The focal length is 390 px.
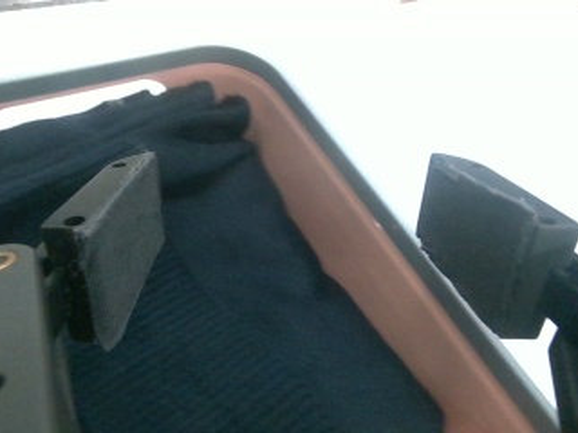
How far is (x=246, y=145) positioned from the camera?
9.60 inches

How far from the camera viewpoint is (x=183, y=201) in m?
0.228

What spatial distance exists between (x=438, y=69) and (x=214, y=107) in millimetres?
271

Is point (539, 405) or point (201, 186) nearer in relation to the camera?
point (539, 405)

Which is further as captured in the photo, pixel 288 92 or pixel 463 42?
pixel 463 42

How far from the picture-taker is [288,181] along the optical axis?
0.761 ft

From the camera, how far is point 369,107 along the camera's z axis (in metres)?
0.341

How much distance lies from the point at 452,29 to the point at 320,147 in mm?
348

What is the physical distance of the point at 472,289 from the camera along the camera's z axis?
9.8 centimetres

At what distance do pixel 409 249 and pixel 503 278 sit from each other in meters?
0.082

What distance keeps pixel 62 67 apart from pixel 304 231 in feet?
0.502

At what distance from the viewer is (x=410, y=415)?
186 mm

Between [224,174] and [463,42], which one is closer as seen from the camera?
[224,174]

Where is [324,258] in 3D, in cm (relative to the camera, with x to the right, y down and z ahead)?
(2.0, 2.4, 22.7)

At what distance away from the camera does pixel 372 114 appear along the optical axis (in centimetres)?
33.7

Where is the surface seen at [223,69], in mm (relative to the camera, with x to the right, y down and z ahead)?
(-38, -84, 221)

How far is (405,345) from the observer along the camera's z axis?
0.632ft

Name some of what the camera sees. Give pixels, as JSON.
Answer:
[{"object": "black cloth", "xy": [244, 305]}]
